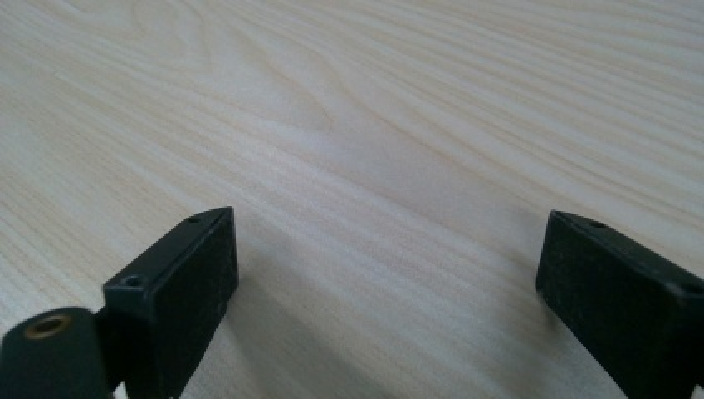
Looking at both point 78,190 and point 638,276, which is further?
point 78,190

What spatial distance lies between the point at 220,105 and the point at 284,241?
6.0 centimetres

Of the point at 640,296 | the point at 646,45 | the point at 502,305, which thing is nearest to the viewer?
the point at 640,296

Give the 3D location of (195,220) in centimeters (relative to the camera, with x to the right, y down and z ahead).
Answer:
(-3.4, 0.5, 7.8)

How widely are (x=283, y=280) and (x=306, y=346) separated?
0.063ft

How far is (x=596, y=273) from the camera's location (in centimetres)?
7.0

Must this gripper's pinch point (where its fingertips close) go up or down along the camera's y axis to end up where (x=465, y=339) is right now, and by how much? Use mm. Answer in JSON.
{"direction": "down", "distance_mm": 30}

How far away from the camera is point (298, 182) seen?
4.61 inches

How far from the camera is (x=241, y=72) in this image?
0.140 meters

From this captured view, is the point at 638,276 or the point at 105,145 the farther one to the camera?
the point at 105,145

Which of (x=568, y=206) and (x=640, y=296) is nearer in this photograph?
(x=640, y=296)

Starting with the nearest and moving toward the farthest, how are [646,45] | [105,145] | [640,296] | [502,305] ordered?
[640,296]
[502,305]
[105,145]
[646,45]

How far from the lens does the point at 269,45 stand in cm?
14.8

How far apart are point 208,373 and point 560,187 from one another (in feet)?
0.386

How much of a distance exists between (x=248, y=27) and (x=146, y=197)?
0.085 metres

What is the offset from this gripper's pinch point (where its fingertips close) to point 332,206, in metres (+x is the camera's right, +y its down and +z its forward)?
(-0.015, -0.004, 0.000)

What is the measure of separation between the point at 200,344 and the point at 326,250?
44 millimetres

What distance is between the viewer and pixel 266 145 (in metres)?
0.124

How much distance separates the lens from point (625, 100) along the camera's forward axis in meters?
0.135

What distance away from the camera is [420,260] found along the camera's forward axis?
0.344ft

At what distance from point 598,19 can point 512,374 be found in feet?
0.509

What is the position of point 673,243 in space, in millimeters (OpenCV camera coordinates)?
(97, 13, 108)

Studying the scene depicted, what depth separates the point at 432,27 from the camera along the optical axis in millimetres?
154

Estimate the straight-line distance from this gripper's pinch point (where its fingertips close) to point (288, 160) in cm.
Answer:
3.7

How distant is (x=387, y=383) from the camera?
0.090 metres

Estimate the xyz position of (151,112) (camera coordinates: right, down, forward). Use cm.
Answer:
(-7.3, -3.2, 13.1)

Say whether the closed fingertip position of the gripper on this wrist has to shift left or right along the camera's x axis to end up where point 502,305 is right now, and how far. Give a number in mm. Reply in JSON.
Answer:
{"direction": "right", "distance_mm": 33}
